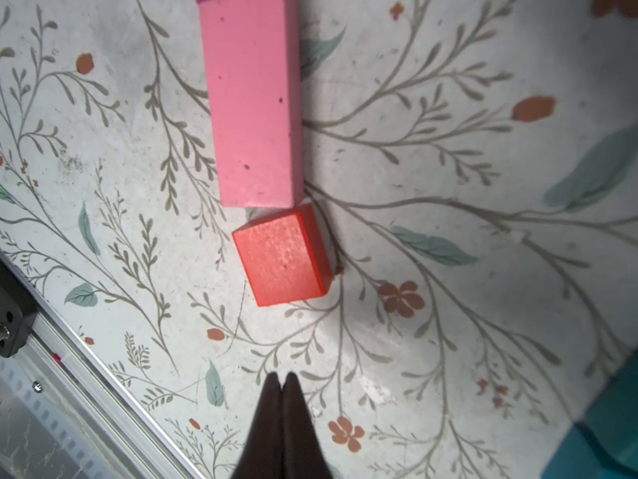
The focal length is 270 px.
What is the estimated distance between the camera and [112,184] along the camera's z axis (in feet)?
0.393

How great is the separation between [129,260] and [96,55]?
90 mm

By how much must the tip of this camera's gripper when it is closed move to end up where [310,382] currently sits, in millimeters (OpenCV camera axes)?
(7, 14, 33)

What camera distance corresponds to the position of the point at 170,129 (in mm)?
106

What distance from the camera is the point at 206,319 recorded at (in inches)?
5.20

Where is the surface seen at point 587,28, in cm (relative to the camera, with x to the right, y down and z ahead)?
(6.6, -4.9, 7.6)

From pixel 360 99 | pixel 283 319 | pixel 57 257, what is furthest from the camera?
pixel 57 257

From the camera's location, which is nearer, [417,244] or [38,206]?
[417,244]

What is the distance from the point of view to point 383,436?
0.129 m

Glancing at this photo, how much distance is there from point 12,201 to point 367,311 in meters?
0.212

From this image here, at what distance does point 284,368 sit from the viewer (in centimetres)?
13.0

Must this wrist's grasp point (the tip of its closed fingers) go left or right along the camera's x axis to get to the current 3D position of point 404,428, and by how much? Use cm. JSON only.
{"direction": "right", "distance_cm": 4.8}

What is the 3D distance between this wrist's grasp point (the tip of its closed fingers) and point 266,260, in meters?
0.043

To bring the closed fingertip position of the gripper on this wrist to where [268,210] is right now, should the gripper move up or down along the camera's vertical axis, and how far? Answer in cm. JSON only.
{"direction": "up", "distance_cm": 6.0}

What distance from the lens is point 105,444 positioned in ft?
0.628

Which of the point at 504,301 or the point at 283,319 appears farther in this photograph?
the point at 283,319

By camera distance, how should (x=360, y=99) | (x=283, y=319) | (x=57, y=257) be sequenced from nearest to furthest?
1. (x=360, y=99)
2. (x=283, y=319)
3. (x=57, y=257)

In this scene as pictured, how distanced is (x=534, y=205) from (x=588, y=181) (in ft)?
0.042

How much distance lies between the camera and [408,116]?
0.290 ft

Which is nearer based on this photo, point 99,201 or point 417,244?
point 417,244

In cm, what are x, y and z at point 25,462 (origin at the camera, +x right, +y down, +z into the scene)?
(-29.9, 21.3, 24.0)

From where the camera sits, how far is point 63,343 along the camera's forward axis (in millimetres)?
169

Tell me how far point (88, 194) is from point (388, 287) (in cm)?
15.2

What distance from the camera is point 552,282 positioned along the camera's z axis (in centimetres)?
9.5

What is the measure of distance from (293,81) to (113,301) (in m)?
0.151

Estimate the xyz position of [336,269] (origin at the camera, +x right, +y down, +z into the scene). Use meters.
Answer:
(0.006, 0.011, 0.109)
